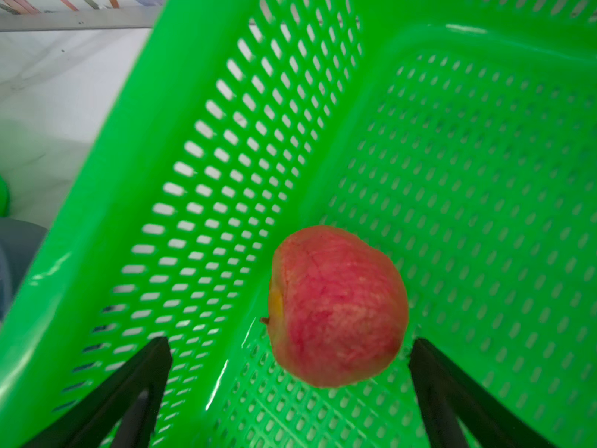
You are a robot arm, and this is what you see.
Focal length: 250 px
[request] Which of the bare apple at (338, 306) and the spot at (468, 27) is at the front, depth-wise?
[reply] the bare apple at (338, 306)
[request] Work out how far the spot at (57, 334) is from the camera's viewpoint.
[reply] 7.2 cm
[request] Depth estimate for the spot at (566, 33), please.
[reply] 11.6 cm
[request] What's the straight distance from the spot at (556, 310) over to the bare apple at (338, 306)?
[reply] 10.3 cm
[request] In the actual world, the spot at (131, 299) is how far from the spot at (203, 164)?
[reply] 5.1 cm
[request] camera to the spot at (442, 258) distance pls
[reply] 12.5 cm
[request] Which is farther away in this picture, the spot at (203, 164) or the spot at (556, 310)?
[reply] the spot at (556, 310)
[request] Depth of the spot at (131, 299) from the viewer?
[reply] 8.6 cm
